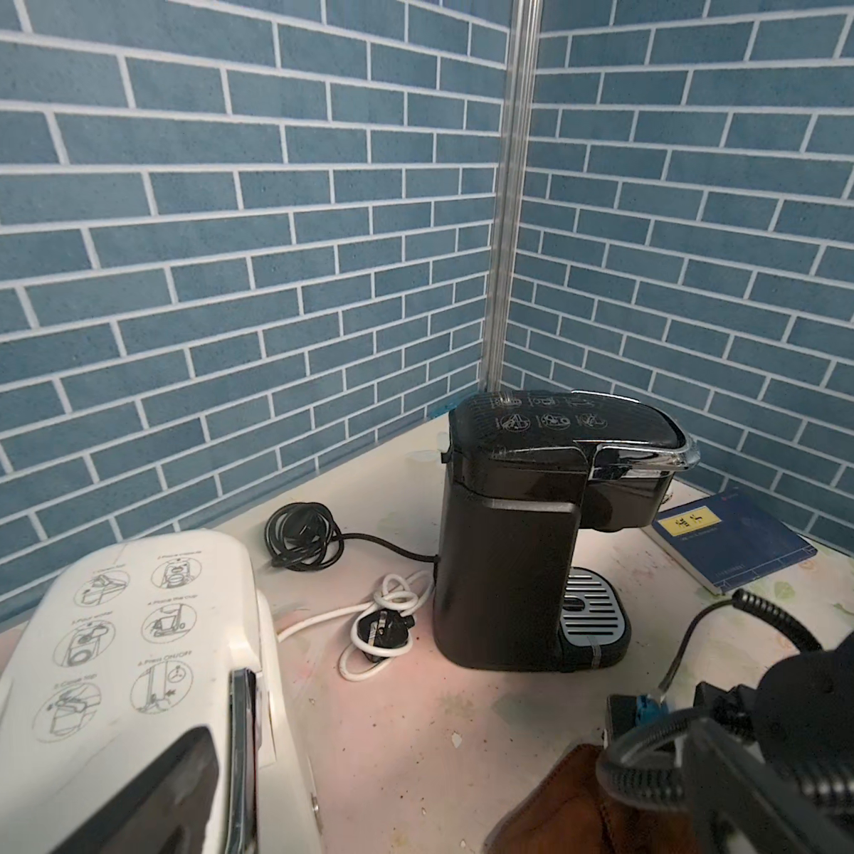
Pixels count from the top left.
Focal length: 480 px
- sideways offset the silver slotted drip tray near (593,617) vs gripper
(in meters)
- Around 0.151 m right.
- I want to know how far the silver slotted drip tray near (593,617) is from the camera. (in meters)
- Approximately 0.497 m.
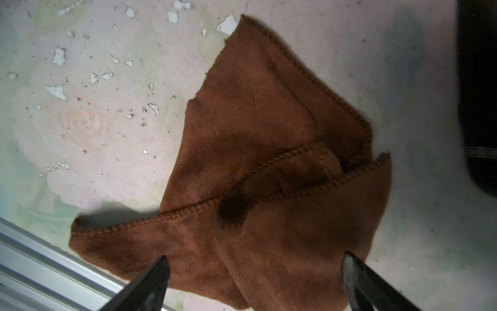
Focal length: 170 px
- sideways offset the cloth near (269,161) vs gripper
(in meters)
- Around 0.013 m right.
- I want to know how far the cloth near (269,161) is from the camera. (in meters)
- Approximately 0.136 m.
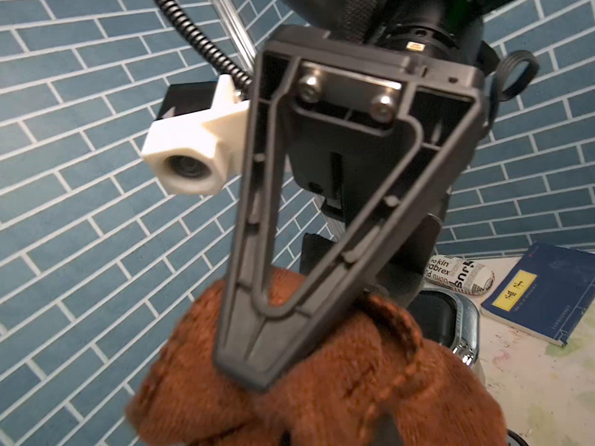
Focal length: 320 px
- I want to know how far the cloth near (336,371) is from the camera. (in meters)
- Approximately 0.078 m.
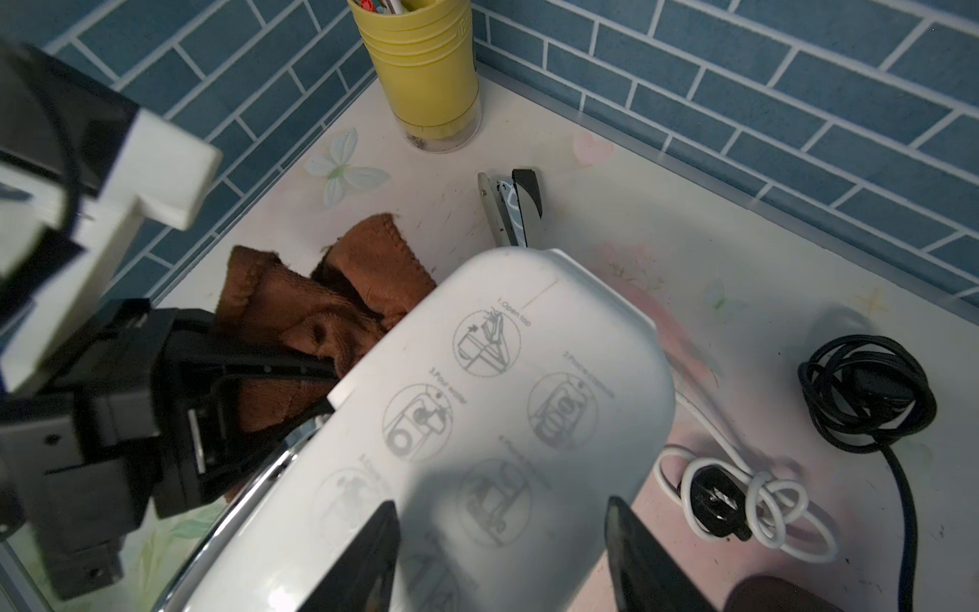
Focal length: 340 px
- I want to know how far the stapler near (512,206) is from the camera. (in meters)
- Approximately 0.389 m.
